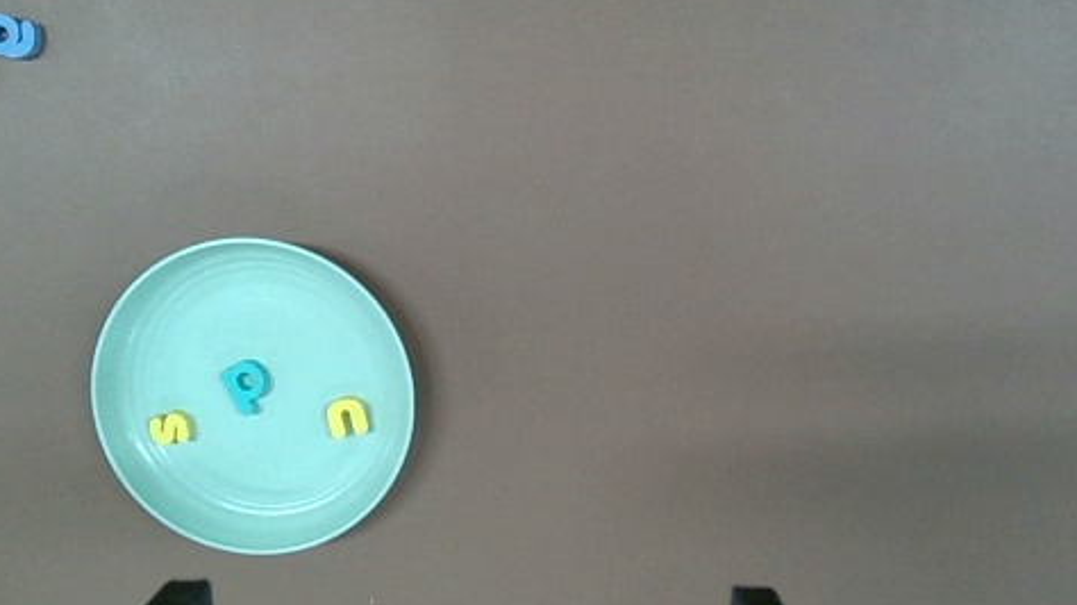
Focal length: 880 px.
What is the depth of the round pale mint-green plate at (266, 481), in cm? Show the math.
Actual size ≈ 19.6 cm
Opposite edges: (92, 396), (412, 396)
Apparent size = 412 - 92 = 320 px
Depth = focal length · actual size / apparent size = 880 · 19.6 / 320 = 53.9 cm
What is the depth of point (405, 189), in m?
0.540
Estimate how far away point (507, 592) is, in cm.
57.5
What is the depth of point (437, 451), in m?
0.563
